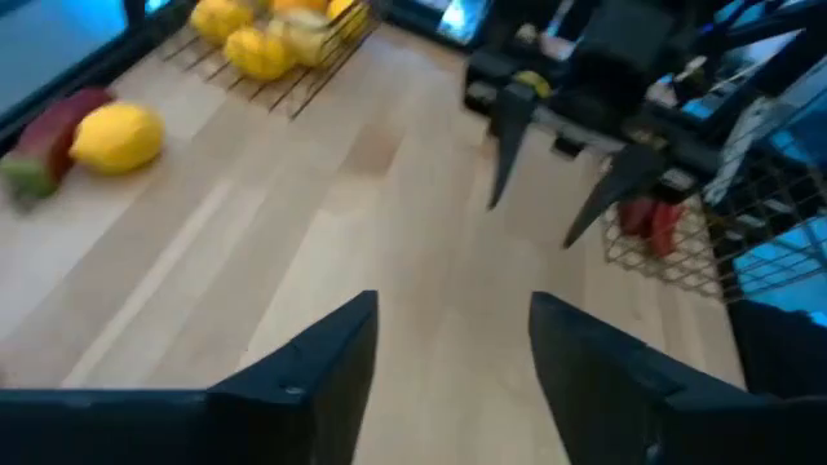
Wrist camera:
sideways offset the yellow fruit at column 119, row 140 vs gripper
left 10.0 inches
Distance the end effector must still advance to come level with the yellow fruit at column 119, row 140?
about 9.7 inches
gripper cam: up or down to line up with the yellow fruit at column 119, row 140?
up
